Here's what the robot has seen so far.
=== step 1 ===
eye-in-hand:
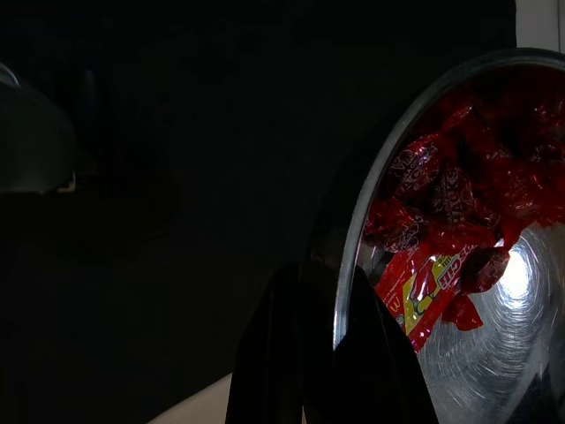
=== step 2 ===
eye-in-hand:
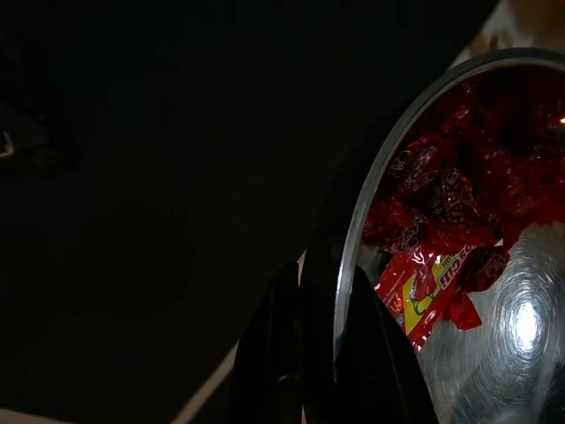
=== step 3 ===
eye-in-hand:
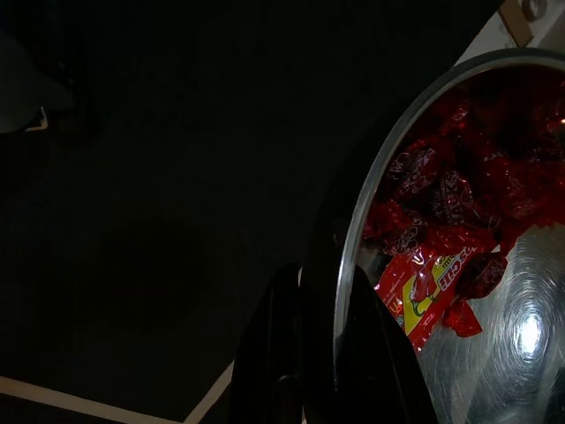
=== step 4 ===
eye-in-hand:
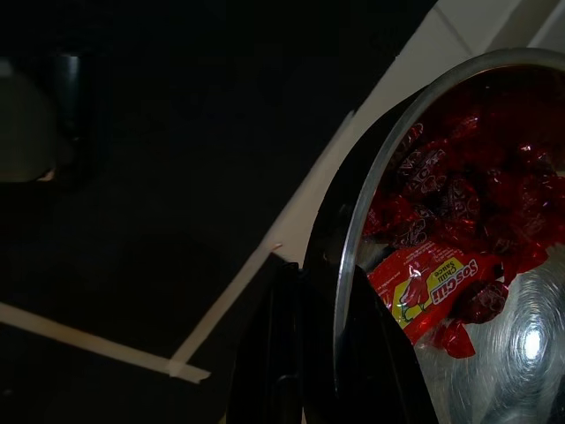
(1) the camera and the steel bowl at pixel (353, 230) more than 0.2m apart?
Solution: No.
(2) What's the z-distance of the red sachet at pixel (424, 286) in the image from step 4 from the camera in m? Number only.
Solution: 0.148
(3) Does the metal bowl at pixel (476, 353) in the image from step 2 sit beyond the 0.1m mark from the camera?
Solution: Yes.
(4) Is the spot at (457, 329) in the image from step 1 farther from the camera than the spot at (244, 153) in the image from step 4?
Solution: No.
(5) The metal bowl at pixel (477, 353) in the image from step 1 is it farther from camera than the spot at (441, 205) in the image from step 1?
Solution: Yes.
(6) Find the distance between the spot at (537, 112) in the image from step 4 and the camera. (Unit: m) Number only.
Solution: 0.137
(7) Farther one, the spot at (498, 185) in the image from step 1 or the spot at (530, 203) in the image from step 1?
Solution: spot at (530, 203) in the image from step 1
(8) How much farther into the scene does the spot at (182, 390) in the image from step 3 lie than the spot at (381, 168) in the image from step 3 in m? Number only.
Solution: 0.587
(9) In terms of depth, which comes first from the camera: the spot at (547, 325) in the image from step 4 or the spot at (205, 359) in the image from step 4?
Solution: spot at (547, 325) in the image from step 4
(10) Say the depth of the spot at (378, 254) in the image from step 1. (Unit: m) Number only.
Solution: 0.135
